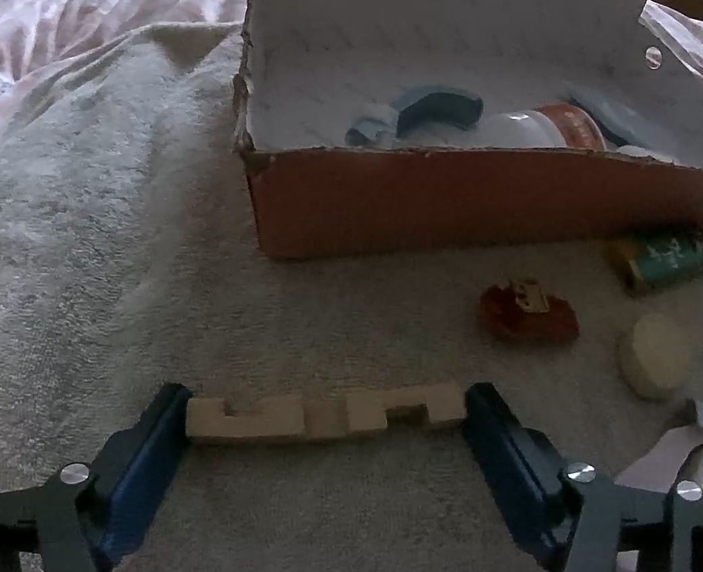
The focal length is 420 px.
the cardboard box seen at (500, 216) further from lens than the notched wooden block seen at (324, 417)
yes
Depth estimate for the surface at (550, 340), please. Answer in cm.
13.1 cm
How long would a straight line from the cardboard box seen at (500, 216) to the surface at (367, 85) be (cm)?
11.7 cm
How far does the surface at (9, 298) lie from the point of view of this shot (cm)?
10.9 cm
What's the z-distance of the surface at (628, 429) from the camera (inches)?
4.5 in
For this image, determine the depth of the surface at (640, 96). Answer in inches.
9.3 in
